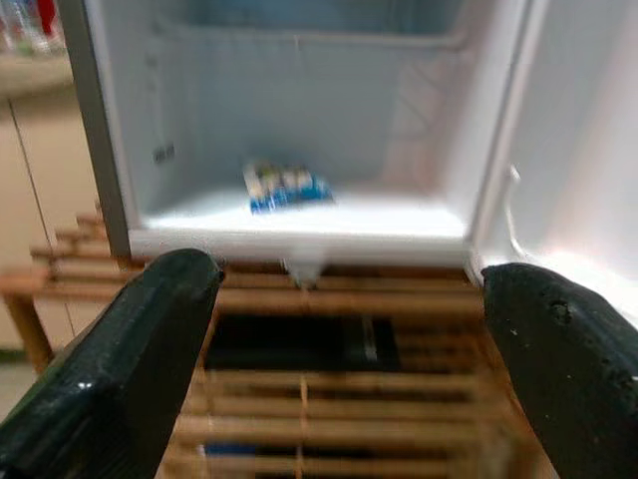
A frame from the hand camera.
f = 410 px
<question>What's the straight distance from the spot at column 588, row 99 over to the packet seen at column 284, row 187?</question>
<answer>Around 31.3 centimeters</answer>
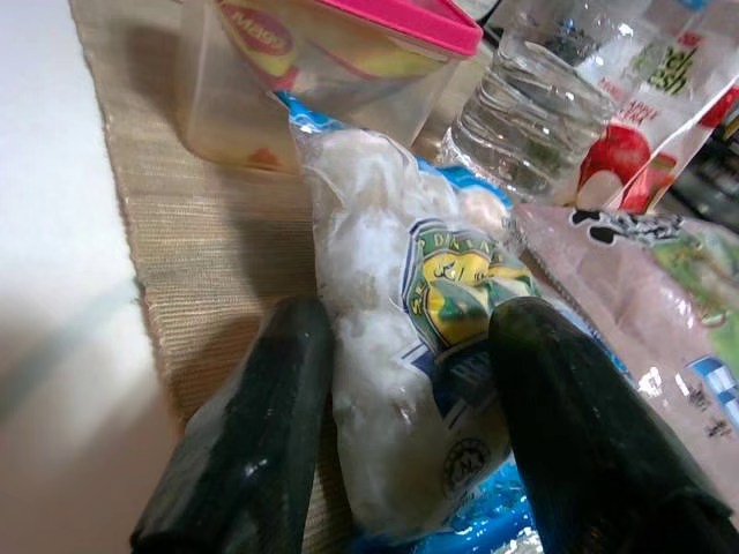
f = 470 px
<question>What's the straight distance from the spot at column 90, row 441 over to the bag seen at column 393, row 231?</question>
<answer>Around 7.7 centimeters</answer>
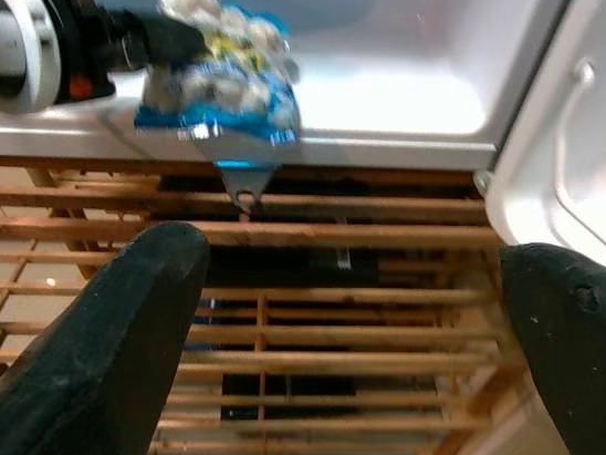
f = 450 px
<question>What's the straight distance from the bag seen at column 225, row 84 over to the spot at column 536, row 353?</question>
<answer>Around 23.8 centimeters</answer>
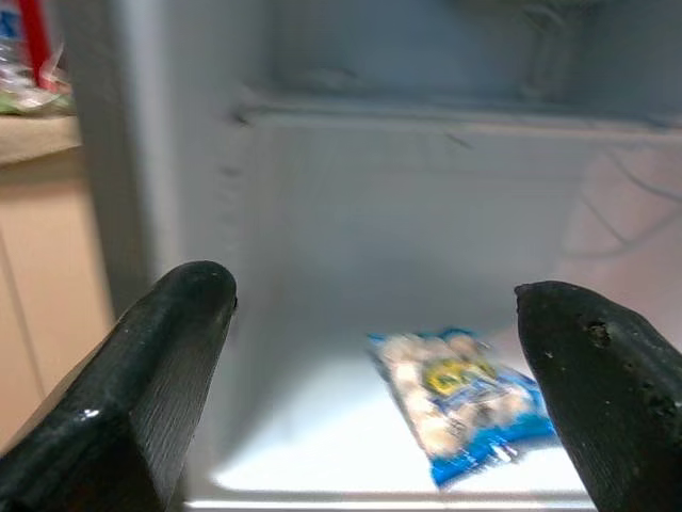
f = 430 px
<question>What's the straight distance from the spot at column 33, row 162 over to the blue snack packet seen at column 463, row 399?</question>
<answer>Around 62.0 centimeters</answer>
